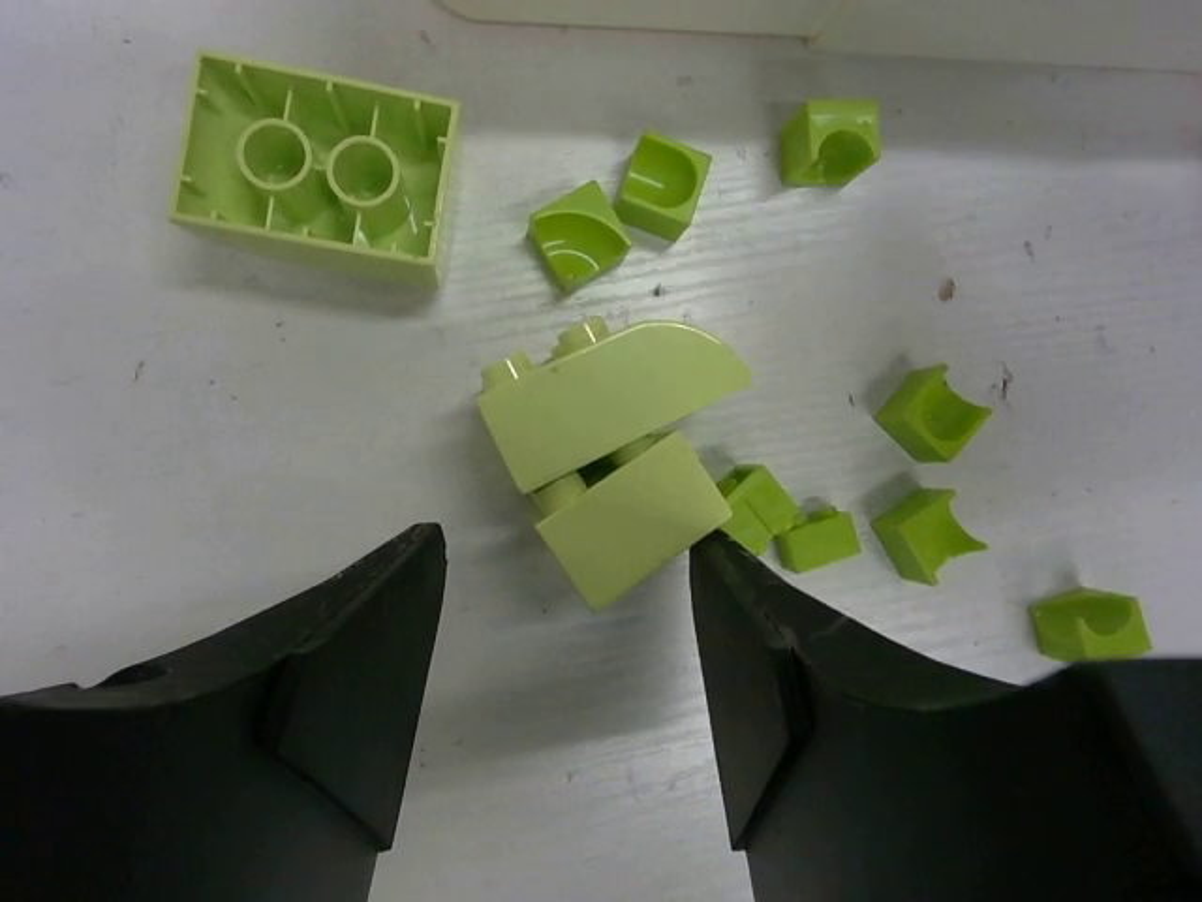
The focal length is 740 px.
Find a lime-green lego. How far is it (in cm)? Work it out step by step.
Location: (832, 139)
Edge pixels: (782, 142), (879, 142)
Size in the image = 879 - 782 = 97 px
Physical size ~ 2.1 cm
Distance = focal length * physical size / size in the image = 740 * 2.1 / 97 = 16.0 cm
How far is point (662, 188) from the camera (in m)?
0.156
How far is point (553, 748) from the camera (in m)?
0.161
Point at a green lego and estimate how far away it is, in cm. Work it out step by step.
Location: (665, 177)
Edge pixels: (646, 229), (678, 143)
Size in the image = sqrt((678 - 646)**2 + (229 - 143)**2) = 92 px
Physical size ~ 1.8 cm
Distance = focal length * physical size / size in the image = 740 * 1.8 / 92 = 14.5 cm
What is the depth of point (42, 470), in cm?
14.6
